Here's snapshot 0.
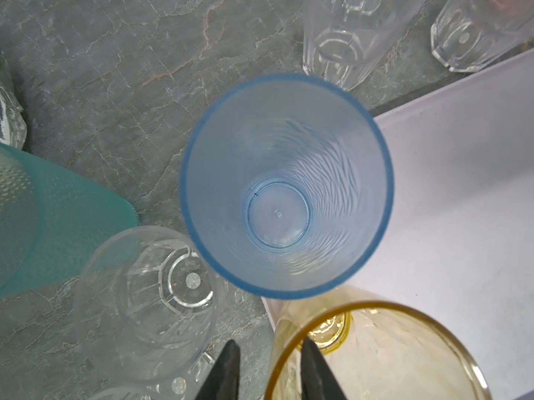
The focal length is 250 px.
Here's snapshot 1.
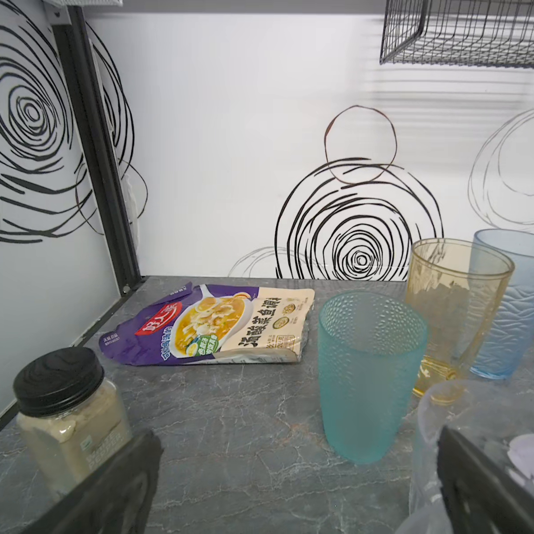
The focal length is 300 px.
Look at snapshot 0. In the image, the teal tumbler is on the left.
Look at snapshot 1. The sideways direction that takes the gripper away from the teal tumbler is left.
